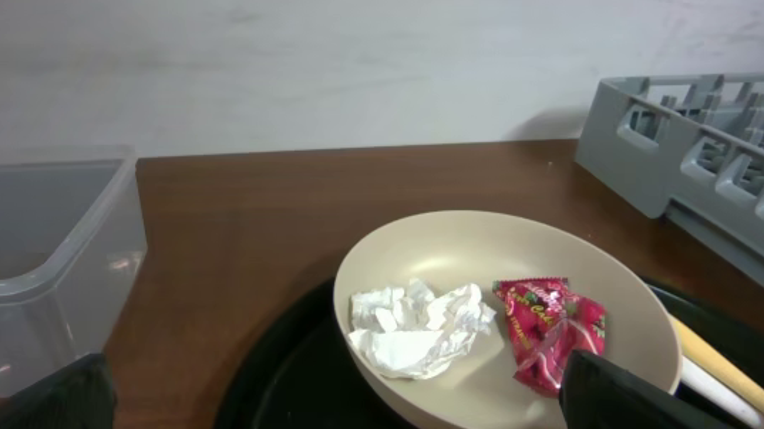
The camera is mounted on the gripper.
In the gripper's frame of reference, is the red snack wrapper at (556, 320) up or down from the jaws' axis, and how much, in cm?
Move 12.2 cm down.
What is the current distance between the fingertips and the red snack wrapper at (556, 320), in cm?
Estimated at 25.2 cm.
